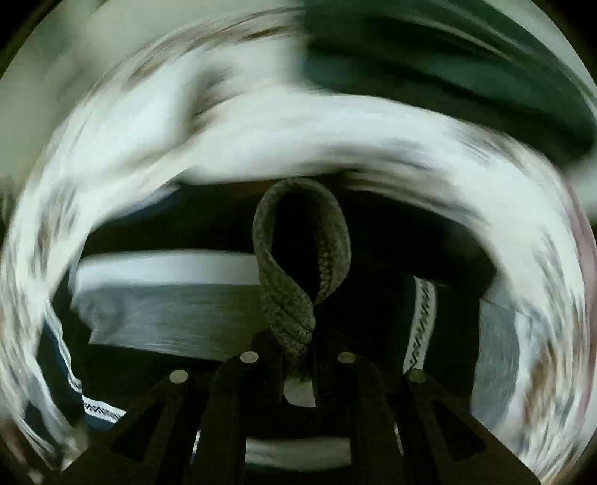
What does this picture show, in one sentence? A dark gripper is pinching a looped fold of dark fabric above a striped black, grey and white cloth item lying on pale patterned fabric.
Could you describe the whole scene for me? A dark gripper reaches in from the bottom and pinches up a fold of dark fabric from a black, grey and white striped cloth item. The striped item lies on a pale, blurry fabric with brownish markings. A dark green object sits at the upper right, and the corners of the view are darkened.
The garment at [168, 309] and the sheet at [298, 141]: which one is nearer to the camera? Looks like the garment.
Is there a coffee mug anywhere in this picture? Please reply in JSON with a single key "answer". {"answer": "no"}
